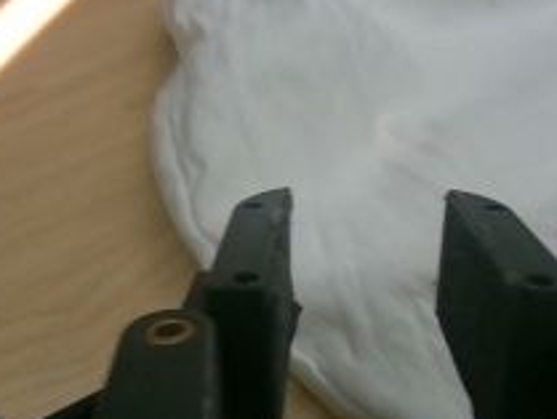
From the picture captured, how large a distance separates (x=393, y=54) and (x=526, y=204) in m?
0.12

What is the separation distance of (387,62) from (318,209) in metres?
0.11

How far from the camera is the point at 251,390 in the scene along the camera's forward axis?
0.08 metres

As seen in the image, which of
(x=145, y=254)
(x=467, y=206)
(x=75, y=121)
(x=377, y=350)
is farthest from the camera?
(x=75, y=121)

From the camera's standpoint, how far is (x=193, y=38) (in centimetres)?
34.1

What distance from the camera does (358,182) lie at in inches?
10.21

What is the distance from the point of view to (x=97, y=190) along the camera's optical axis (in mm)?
276

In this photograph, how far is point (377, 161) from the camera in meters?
0.27

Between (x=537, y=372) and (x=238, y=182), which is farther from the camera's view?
(x=238, y=182)

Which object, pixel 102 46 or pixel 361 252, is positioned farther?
pixel 102 46

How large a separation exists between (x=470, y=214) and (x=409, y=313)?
121 millimetres

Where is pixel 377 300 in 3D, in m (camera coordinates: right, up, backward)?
(0.037, -0.034, -0.213)

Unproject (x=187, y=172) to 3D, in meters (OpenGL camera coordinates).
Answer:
(-0.042, 0.017, -0.277)

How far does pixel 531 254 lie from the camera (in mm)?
79

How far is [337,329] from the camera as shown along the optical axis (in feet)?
0.68

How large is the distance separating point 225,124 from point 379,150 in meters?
0.08

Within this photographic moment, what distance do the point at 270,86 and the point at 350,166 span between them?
2.93 inches

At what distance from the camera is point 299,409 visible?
197mm

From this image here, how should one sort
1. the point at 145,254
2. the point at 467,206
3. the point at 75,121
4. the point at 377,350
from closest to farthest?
the point at 467,206, the point at 377,350, the point at 145,254, the point at 75,121

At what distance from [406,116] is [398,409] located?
0.15 metres

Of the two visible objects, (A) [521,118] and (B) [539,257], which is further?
(A) [521,118]

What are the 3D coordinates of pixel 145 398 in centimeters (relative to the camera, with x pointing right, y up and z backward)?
(-1.4, -2.0, -6.2)

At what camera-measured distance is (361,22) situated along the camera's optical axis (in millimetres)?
339
